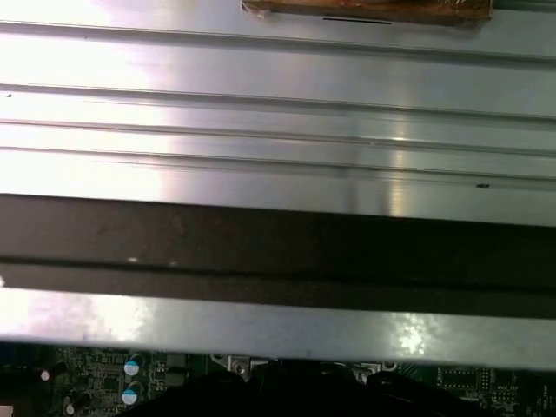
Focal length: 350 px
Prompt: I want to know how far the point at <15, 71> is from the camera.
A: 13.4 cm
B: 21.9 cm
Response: B

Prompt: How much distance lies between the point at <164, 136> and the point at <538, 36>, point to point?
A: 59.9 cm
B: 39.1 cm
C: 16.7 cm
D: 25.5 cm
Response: D

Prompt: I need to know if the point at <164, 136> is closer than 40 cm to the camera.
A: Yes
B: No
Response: A

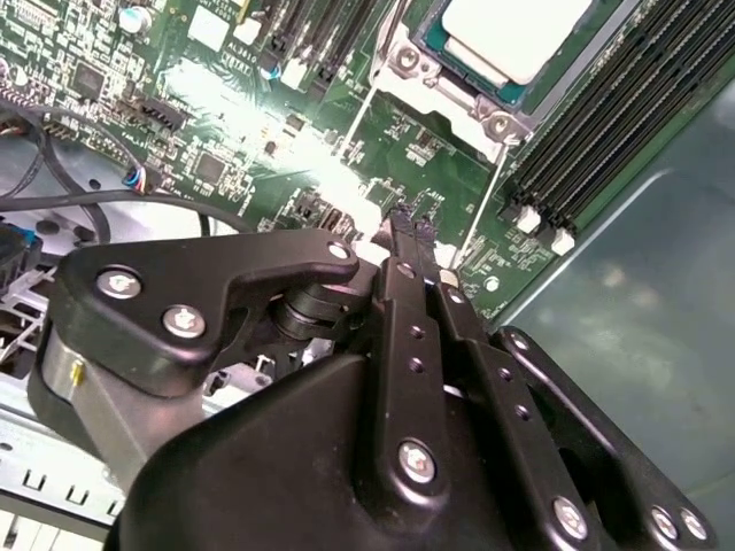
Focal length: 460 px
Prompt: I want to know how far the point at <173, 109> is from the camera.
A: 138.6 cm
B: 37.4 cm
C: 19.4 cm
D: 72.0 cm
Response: C

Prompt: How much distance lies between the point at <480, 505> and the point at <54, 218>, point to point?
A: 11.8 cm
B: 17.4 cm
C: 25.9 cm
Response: C

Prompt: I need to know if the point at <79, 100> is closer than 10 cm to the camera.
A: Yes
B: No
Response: B

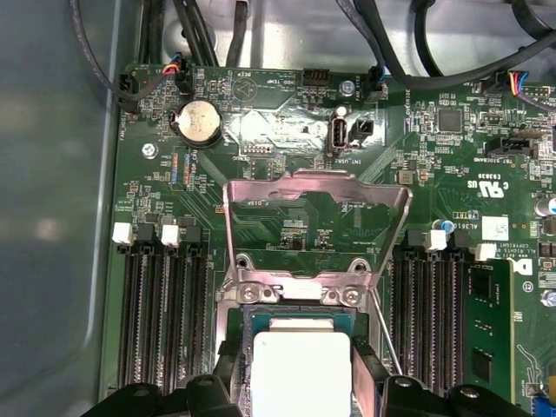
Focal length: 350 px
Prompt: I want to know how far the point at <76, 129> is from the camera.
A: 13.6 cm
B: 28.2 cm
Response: A

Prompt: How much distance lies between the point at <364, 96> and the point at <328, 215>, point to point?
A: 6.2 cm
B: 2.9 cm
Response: A

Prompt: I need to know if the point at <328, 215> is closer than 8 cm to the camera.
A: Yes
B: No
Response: B

